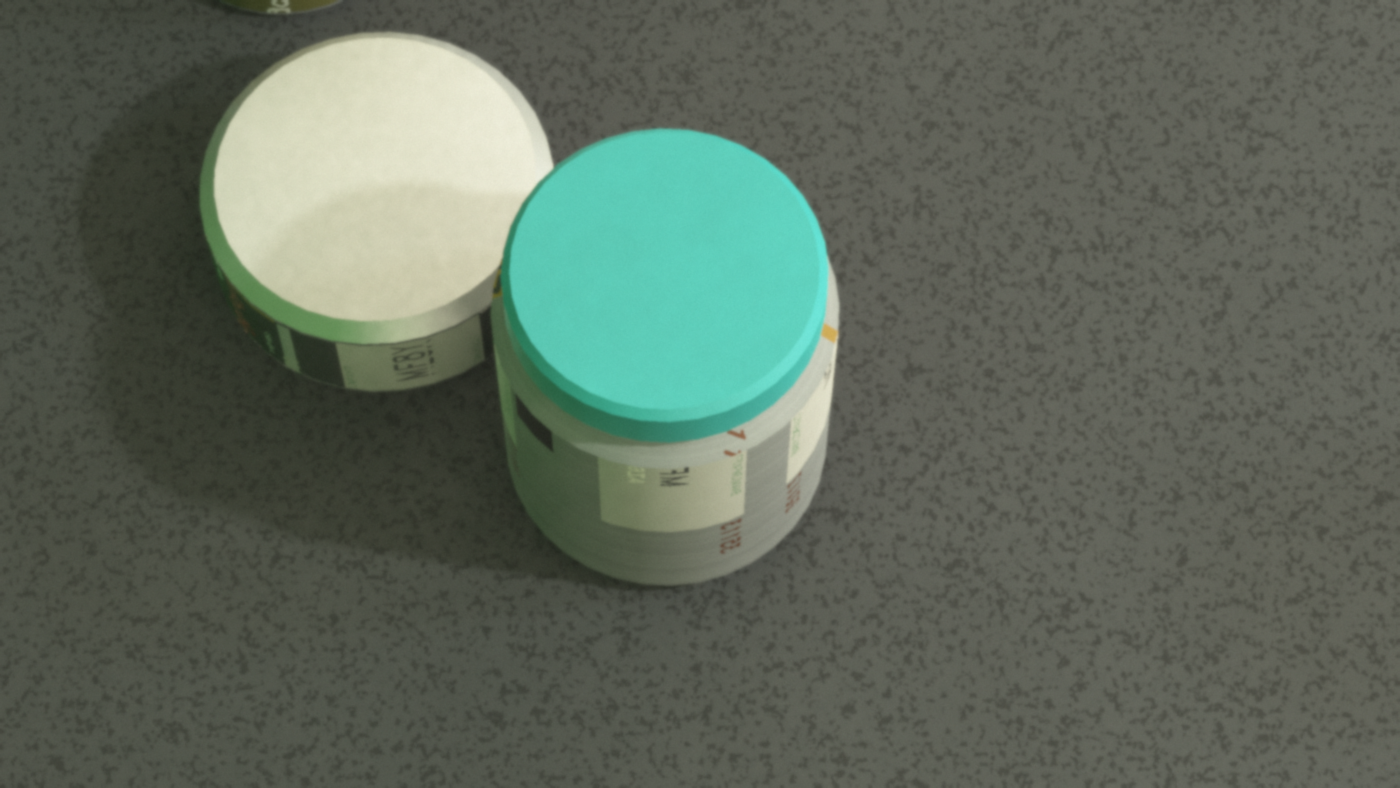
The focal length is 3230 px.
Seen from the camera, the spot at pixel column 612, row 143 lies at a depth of 70.9 centimeters.
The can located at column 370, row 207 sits 77.0 centimeters from the camera.
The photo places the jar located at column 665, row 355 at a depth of 68.8 centimeters.
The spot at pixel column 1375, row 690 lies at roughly 75.8 centimeters from the camera.
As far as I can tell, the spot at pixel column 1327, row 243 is 80.7 centimeters from the camera.
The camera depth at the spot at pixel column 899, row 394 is 78.9 centimeters.
